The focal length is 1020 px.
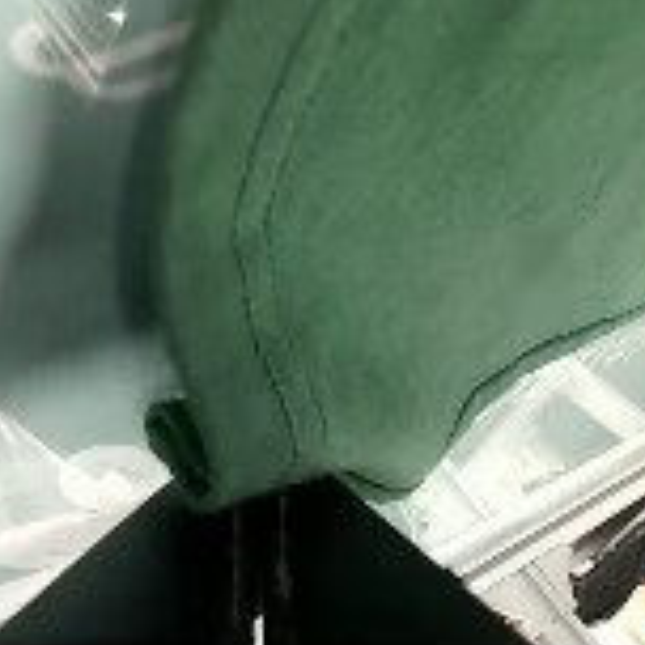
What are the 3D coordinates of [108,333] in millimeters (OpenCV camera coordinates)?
(-27, 1, 128)

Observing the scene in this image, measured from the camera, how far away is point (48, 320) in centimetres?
11.9

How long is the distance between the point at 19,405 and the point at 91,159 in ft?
0.14

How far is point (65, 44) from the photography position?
0.09m

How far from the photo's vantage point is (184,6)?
94mm

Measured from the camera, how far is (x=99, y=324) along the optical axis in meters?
0.13

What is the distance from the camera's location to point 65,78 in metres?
0.09

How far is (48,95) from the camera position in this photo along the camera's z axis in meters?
0.09

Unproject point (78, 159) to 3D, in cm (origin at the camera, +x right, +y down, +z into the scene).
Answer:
(-2.4, -1.6, 10.1)

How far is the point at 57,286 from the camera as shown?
115 mm

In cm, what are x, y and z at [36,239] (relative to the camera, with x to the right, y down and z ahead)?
(-3.0, -0.9, 10.7)

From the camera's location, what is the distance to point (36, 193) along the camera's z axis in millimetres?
101

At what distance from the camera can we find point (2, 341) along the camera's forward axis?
0.385ft
